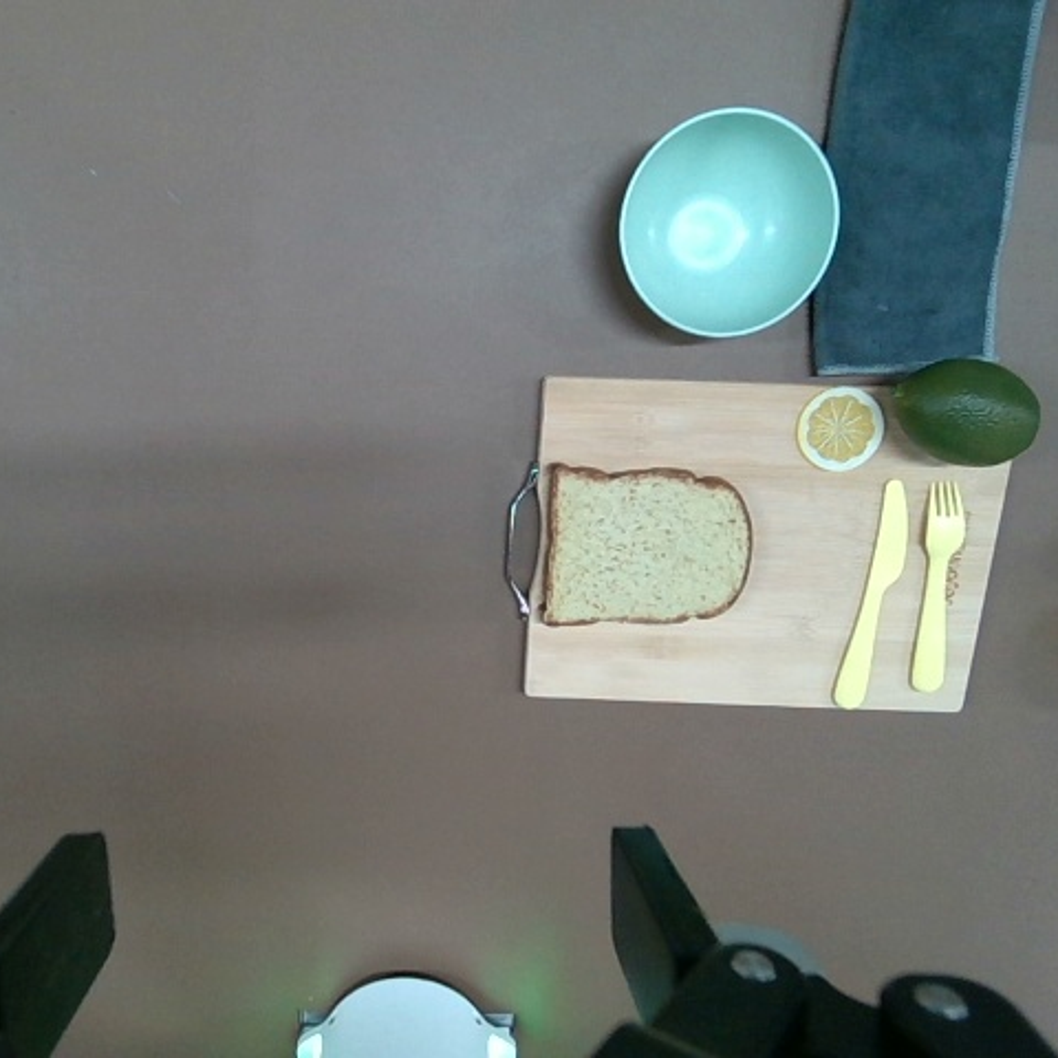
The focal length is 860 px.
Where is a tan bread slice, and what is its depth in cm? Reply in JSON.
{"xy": [644, 547], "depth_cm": 61.2}
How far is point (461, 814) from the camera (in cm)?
67.3
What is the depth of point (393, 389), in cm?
59.6
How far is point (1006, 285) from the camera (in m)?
0.568
